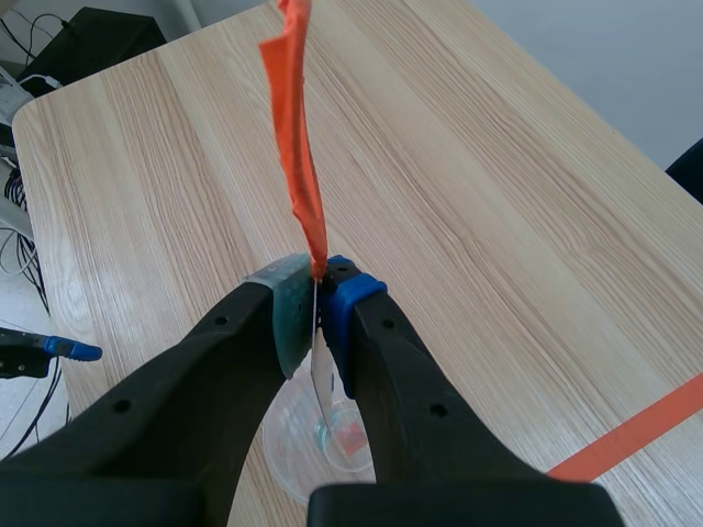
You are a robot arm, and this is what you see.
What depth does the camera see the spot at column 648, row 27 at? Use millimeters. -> 718 millimeters
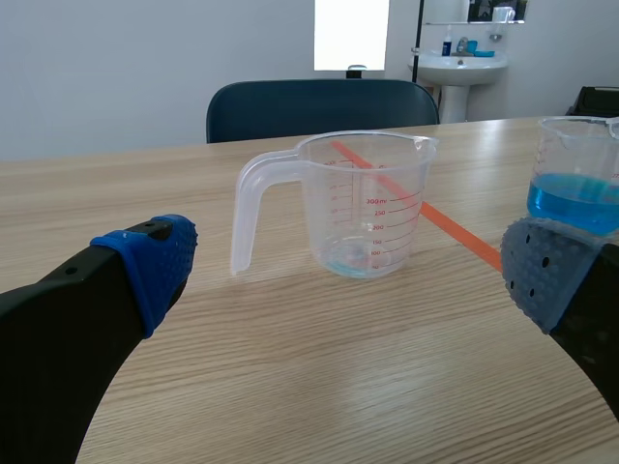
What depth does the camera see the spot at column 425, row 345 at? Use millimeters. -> 216 millimeters
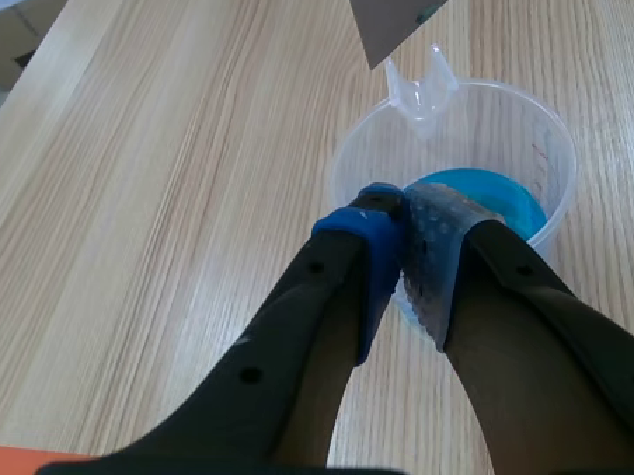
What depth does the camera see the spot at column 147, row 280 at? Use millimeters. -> 336 millimeters
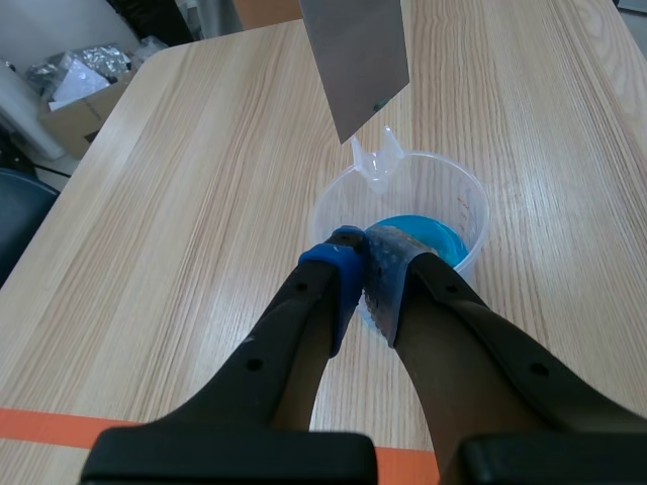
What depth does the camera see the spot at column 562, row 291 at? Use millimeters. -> 252 millimeters
